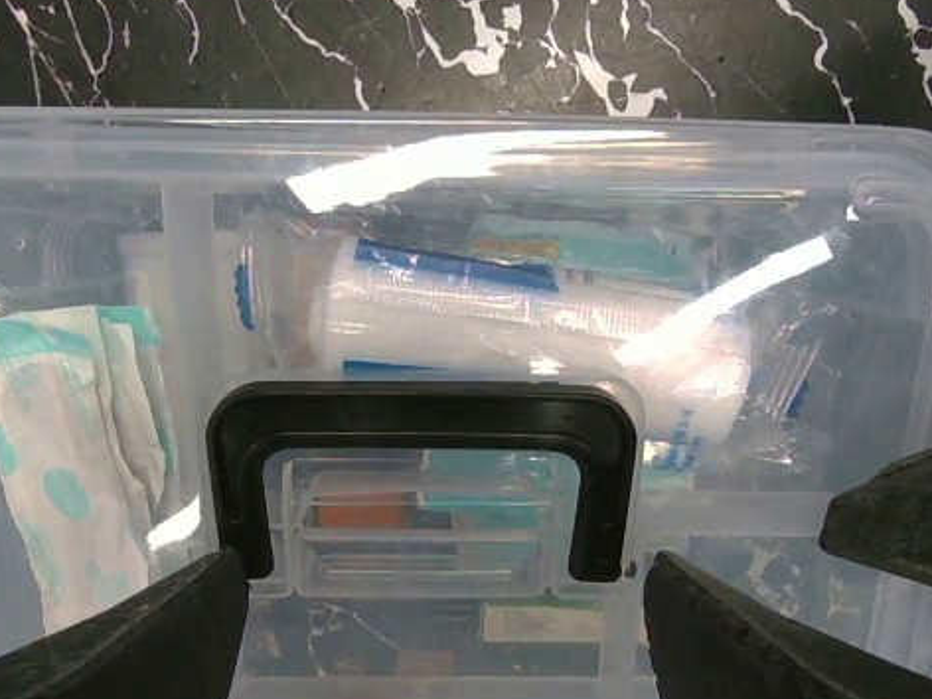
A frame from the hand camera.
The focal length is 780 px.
Input: For the handle seen at 263,419 to come early in a sideways sweep across the picture, which side should the sweep start on, left or right?
Output: left
Input: Which side of the medicine kit seen at 449,366 needs a block so the handle seen at 263,419 can't slide sideways into it, right or left, from the camera's view?
Output: left
